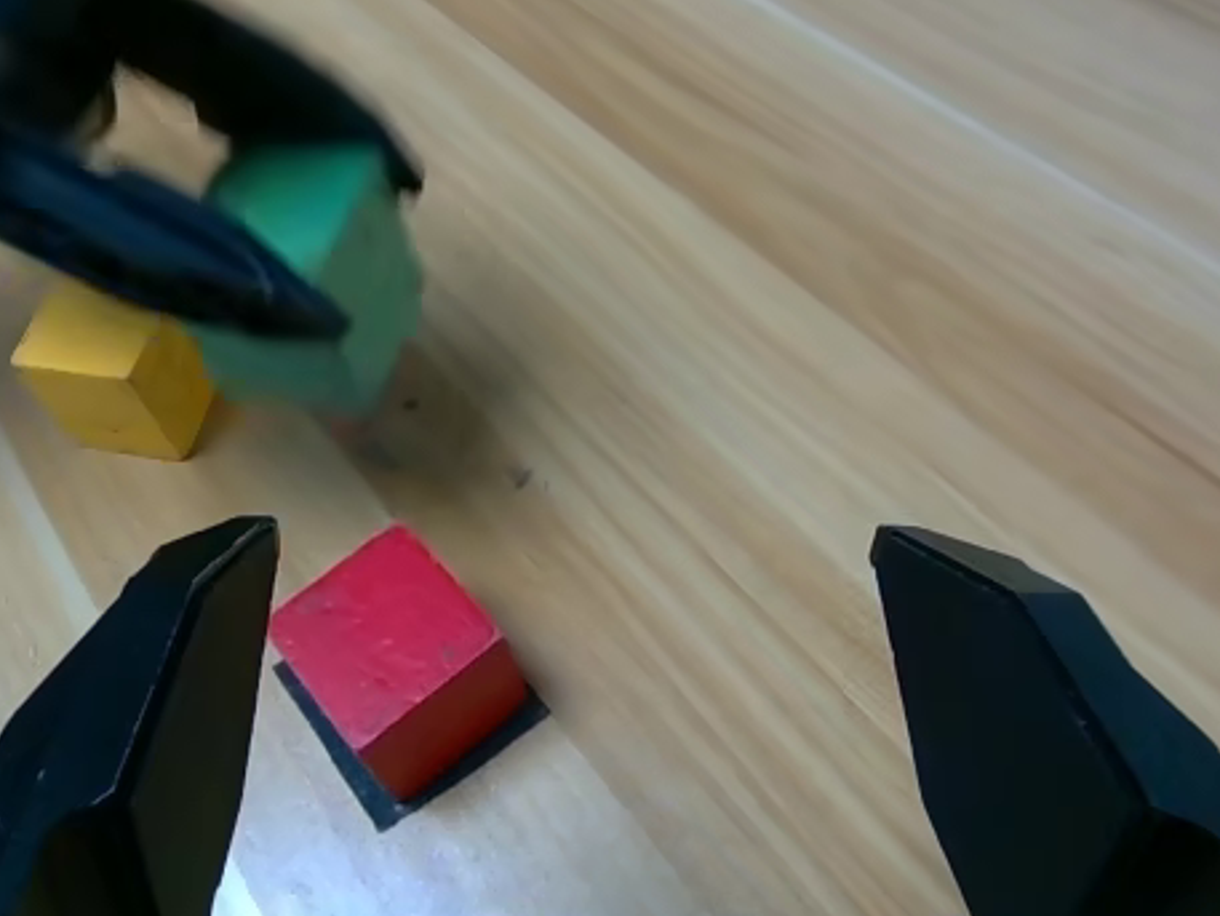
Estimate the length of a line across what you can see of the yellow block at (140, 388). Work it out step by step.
Actual size ≈ 5.5 cm
Opposite edges: (20, 341), (209, 415)
Apparent size = √((209 − 20)² + (415 − 341)²) = 203 px
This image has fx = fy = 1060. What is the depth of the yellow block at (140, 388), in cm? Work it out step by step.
Distance = focal length × actual size ÷ apparent size = 1060 × 5.5 ÷ 203 = 28.7 cm
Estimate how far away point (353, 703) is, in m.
0.23
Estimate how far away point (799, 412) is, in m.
0.29
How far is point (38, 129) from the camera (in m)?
0.21
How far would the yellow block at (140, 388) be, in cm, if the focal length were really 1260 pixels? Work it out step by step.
Distance = focal length × actual size ÷ apparent size = 1260 × 5.5 ÷ 203 = 34.1 cm
